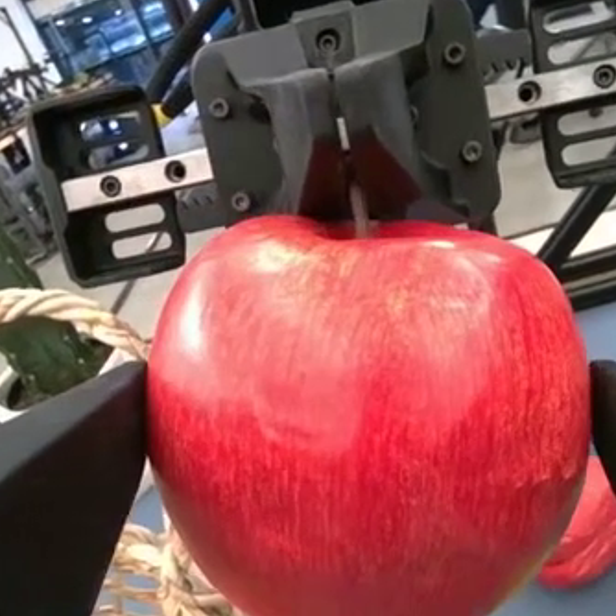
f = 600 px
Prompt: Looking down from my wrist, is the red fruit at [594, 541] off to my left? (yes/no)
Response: No.

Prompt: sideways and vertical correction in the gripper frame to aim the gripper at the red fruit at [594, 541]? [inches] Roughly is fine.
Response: You'd move 6 in to the right and 8 in down.

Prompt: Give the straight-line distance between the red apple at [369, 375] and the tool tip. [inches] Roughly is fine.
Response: The red apple at [369, 375] is 1 in away.

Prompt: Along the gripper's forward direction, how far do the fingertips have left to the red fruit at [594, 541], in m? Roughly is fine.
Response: 0.18 m more.

